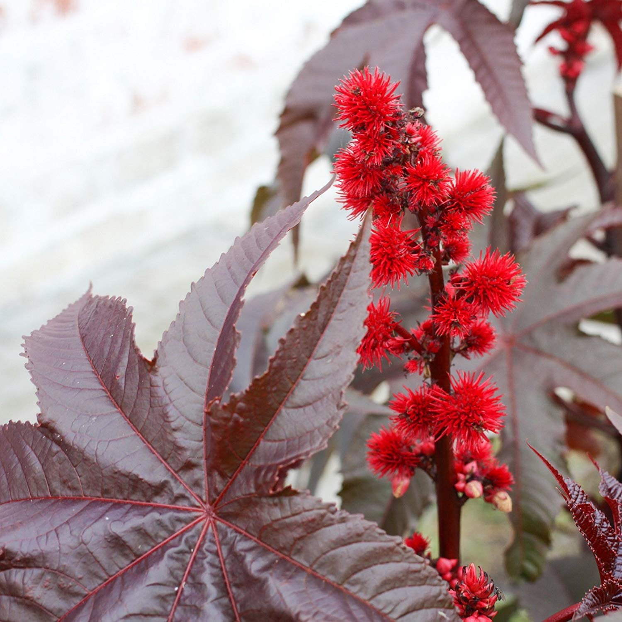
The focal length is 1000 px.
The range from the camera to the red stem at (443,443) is 14 inches.
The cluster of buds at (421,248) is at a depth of 13 inches.
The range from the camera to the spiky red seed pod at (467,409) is 13 inches.
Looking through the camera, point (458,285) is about 13 inches away.
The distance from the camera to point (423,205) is 13 inches.
